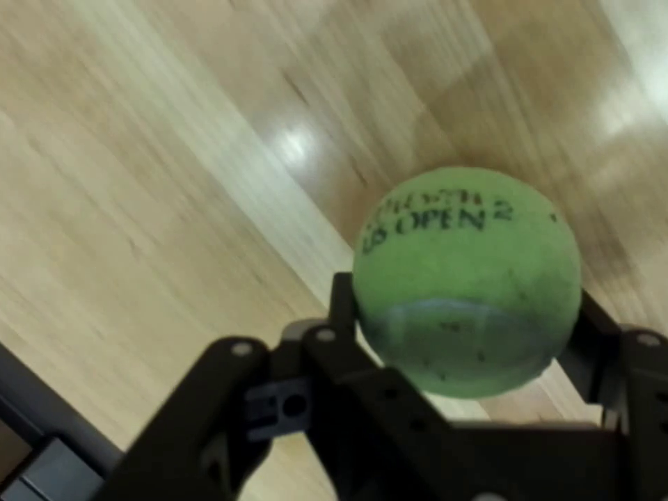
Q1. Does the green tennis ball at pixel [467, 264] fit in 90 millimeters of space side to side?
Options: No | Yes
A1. Yes

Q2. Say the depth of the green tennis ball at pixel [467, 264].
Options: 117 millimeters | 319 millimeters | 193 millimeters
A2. 117 millimeters

